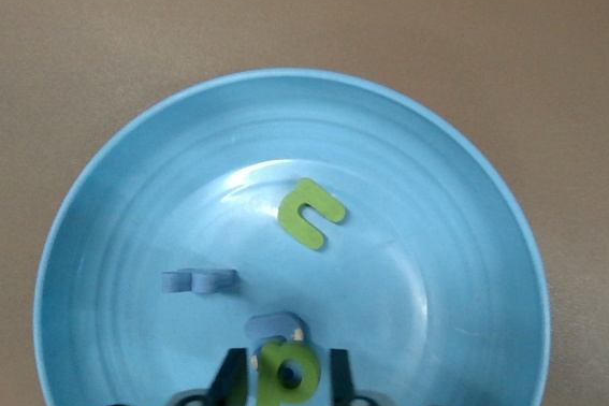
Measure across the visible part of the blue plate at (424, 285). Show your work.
True span ≈ 19.3 cm
Edges: (39, 276), (544, 276)
Apparent span = 544 - 39 = 505 px
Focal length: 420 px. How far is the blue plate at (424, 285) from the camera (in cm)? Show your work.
Depth = focal length * true span / apparent span = 420 * 19.3 / 505 = 16.1 cm
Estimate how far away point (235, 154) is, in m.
0.173
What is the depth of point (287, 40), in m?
0.181
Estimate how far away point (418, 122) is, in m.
0.158
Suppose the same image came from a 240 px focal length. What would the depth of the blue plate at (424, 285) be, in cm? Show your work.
Depth = focal length * true span / apparent span = 240 * 19.3 / 505 = 9.2 cm
